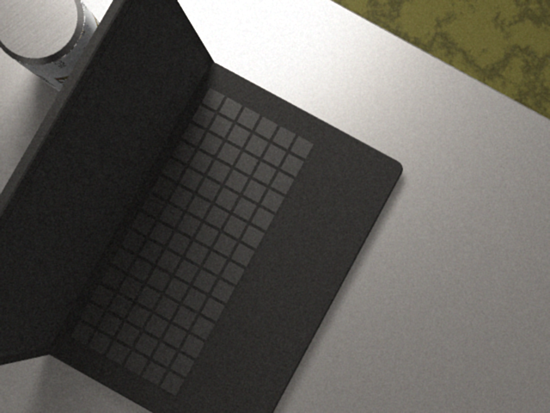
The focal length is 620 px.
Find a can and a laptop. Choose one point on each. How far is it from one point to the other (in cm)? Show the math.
Can: at (46, 35), depth ~ 49.1 cm
Laptop: at (179, 223), depth ~ 57.9 cm
Gap across the image ~ 17.5 cm
Depth gap = 57.9 - 49.1 = 8.8 cm
Total distance = sqrt(gap across the image**2 + depth gap**2) = sqrt(17.5**2 + 8.8**2) = 19.6 cm
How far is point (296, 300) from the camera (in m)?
0.575
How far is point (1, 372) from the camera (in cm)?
58.2
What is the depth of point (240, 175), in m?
0.581
